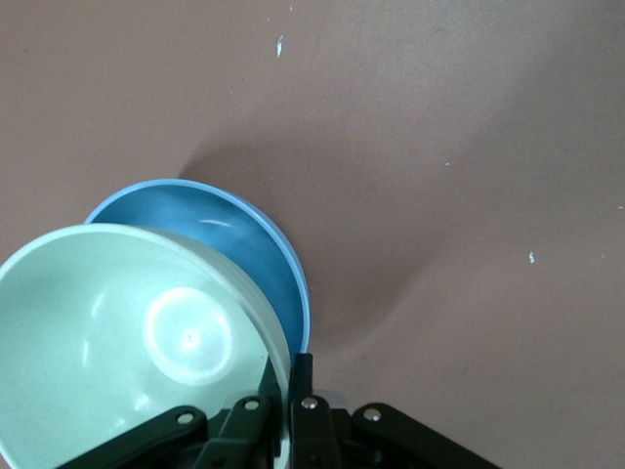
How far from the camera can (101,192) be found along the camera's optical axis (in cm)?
24.1

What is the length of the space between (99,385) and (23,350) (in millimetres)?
37

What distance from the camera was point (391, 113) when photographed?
206 mm

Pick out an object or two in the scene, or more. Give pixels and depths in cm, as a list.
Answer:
- blue bowl (265, 254): 21.5 cm

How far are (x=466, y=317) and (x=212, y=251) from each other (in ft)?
0.497

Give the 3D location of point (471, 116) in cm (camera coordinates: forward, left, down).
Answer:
(19.9, -8.3, -6.3)

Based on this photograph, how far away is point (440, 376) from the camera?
227mm

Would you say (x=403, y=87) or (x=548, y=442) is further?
(x=548, y=442)

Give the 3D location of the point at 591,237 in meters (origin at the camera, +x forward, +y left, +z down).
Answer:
(0.200, -0.148, 0.001)

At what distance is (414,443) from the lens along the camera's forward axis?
96 millimetres

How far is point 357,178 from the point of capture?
0.705 feet

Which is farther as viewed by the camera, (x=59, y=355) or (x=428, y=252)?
(x=428, y=252)

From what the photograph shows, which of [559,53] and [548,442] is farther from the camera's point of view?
[548,442]

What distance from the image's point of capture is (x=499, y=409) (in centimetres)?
22.6

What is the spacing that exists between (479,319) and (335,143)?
0.431 feet

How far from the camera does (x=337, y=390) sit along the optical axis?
9.35 inches

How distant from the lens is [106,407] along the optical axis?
0.178 m

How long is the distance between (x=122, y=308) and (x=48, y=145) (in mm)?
135
